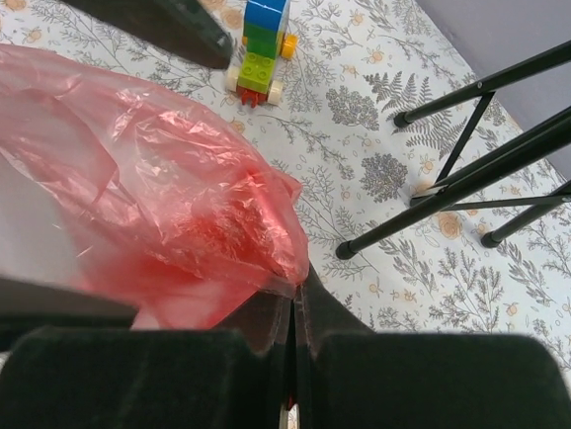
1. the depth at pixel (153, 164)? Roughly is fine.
11cm.
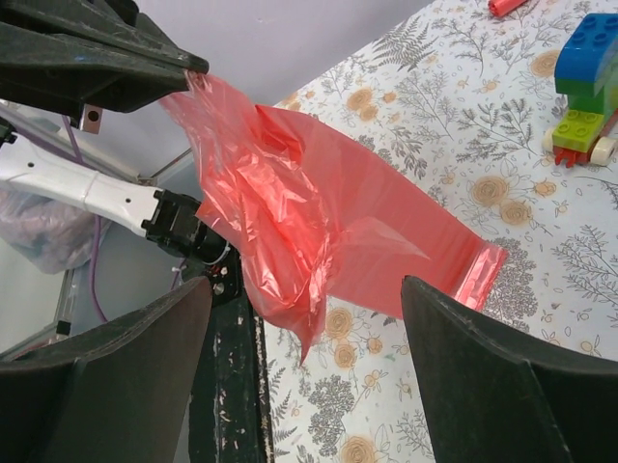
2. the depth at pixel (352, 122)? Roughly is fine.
60cm.
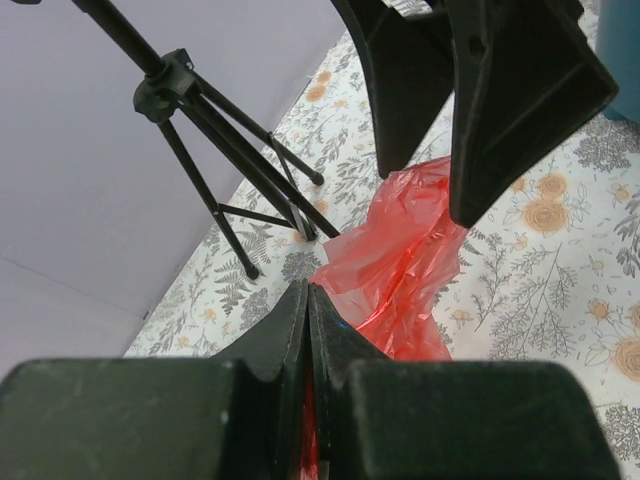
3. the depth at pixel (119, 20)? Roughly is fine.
29cm.
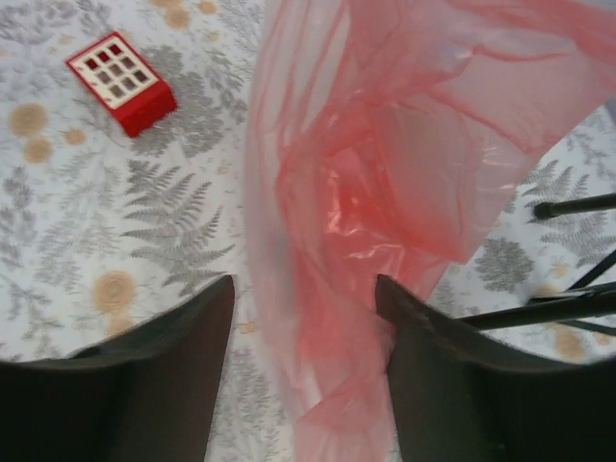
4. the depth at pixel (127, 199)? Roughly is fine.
38cm.
